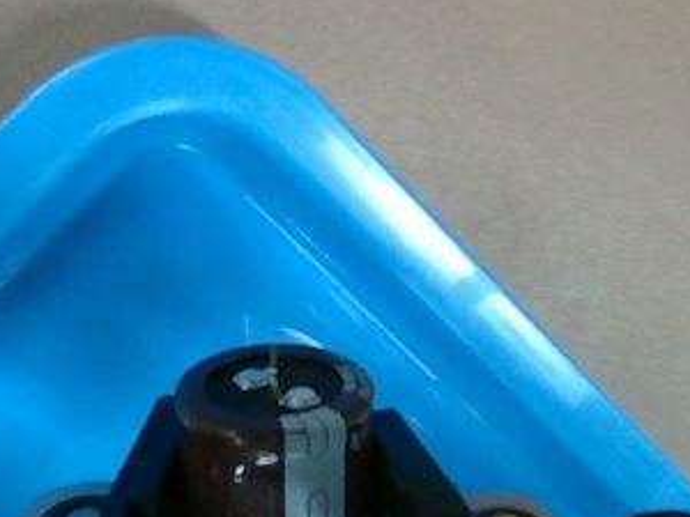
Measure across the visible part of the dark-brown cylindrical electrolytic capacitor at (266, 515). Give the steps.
Physical span ~ 2.8 cm
Opposite edges: (189, 515), (369, 515)
Span in pixels = 369 - 189 = 180 px
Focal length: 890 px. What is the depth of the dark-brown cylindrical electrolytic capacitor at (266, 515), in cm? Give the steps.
Distance = focal length * physical span / span in pixels = 890 * 2.8 / 180 = 13.8 cm
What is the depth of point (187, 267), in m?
0.190
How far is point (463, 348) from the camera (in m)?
0.180
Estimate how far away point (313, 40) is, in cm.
19.1
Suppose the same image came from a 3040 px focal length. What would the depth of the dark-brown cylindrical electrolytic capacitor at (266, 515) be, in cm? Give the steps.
Distance = focal length * physical span / span in pixels = 3040 * 2.8 / 180 = 47.3 cm
